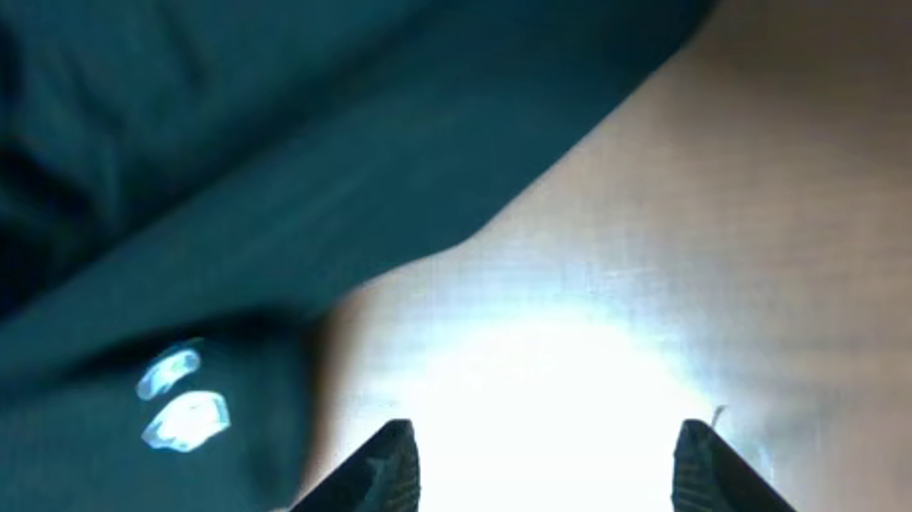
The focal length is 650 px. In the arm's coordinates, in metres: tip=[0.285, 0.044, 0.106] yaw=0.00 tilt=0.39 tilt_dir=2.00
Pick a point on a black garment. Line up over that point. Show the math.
Black garment: at (260, 76)
Where the gripper would land: (610, 315)
Error right in the image ≈ -0.123 m
Error up in the image ≈ 0.081 m
Image right, in the arm's axes = (cos(yaw), sin(yaw)) = (cos(0.00), sin(0.00)) = (1.000, 0.000)
Image up, in the arm's axes = (-sin(yaw), cos(yaw)) = (0.000, 1.000)
Move = error right × image right + error up × image up = -0.123 × (1.000, 0.000) + 0.081 × (0.000, 1.000) = (-0.123, 0.081) m
Target = tip + move = (0.285, 0.044) + (-0.123, 0.081) = (0.162, 0.125) m
Distance to move = √((-0.123)² + 0.081²) = 0.147 m
Lined up before the move (within 0.02 m)? 0.147 ≥ 0.02, so no
